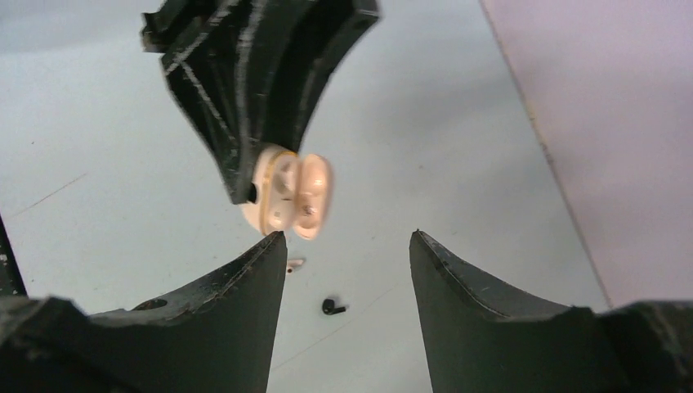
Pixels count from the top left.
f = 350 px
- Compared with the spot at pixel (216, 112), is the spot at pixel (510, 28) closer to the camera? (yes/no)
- No.
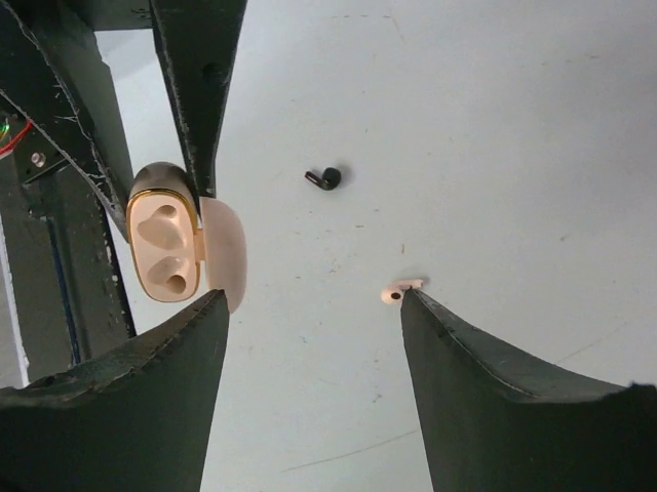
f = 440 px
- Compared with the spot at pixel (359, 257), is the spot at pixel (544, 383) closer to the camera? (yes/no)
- Yes.
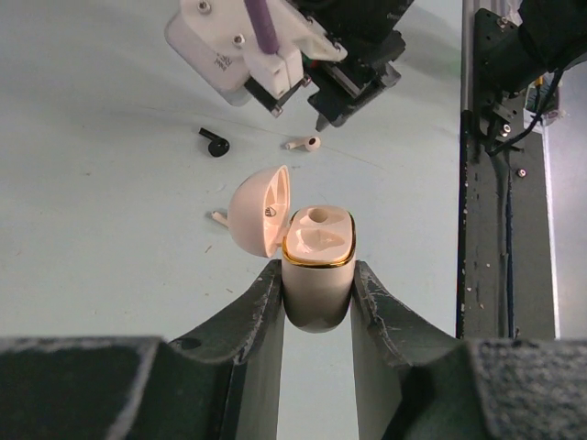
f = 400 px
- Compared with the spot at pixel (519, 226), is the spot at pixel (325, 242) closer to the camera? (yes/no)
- Yes.
